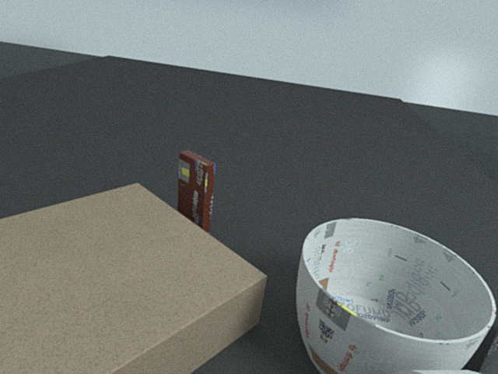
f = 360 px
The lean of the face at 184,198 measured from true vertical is 0 degrees.
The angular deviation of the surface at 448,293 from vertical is 6 degrees.
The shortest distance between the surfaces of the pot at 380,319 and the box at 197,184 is 4.2 inches.
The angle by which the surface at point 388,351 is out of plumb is 2 degrees.
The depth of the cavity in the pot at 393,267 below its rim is 2.4 inches.
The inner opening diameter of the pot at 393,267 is 4.2 inches.
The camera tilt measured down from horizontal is 26 degrees.
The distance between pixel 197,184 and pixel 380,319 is 7.0 inches.
